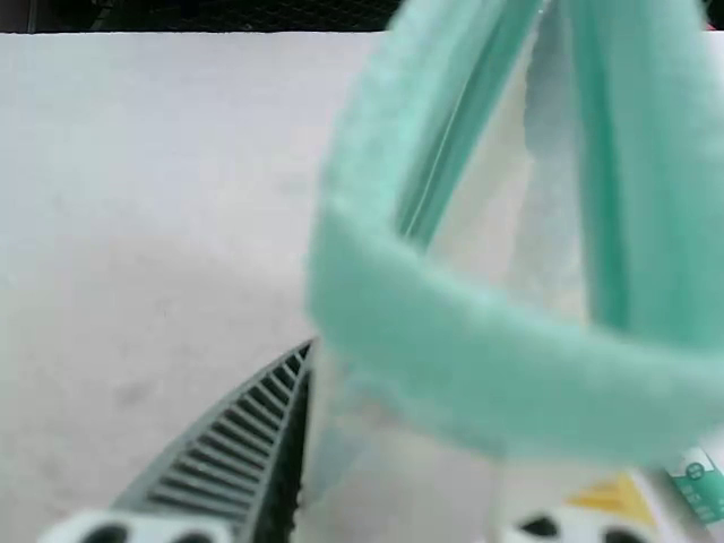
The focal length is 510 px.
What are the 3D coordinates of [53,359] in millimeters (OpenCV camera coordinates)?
(-145, 41, 241)

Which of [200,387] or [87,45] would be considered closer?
[200,387]

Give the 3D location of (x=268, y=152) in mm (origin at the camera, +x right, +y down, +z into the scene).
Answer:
(-61, -78, 334)

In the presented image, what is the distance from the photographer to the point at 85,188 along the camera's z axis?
30.1 cm

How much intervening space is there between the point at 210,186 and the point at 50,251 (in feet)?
0.306

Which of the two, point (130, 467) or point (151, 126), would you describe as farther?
point (151, 126)

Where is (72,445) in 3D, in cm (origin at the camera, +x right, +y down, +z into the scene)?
(-12.5, 7.5, 22.1)

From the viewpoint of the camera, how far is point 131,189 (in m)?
0.305

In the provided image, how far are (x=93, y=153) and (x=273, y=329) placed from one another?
0.168 meters

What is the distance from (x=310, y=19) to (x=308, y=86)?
298 millimetres

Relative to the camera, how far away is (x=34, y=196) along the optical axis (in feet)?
0.964

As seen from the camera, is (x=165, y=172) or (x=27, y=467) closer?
(x=27, y=467)

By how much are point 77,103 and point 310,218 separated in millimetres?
182

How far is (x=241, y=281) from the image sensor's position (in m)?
0.277

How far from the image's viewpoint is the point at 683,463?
0.752 ft

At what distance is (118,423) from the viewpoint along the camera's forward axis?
8.97 inches

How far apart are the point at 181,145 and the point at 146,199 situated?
4.9cm

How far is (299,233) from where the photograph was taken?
29.9 centimetres

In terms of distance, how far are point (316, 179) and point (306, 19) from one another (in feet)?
1.299

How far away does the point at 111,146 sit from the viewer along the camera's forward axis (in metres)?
0.322

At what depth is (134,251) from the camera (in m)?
0.280
